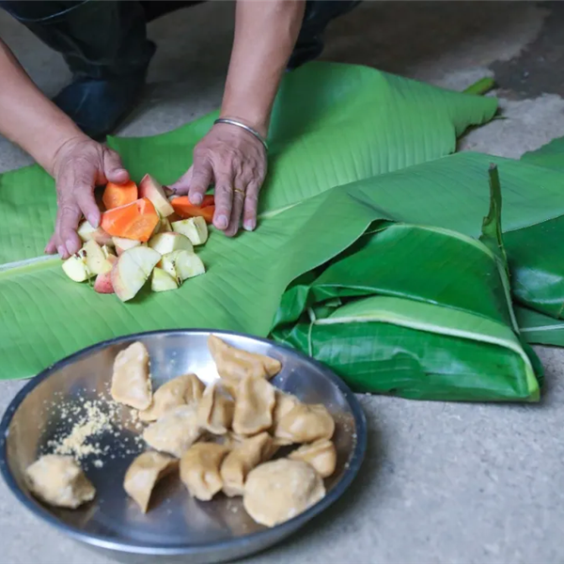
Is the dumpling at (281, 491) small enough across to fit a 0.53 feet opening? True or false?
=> True
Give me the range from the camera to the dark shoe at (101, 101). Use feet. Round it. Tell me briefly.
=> It's 6 feet away.
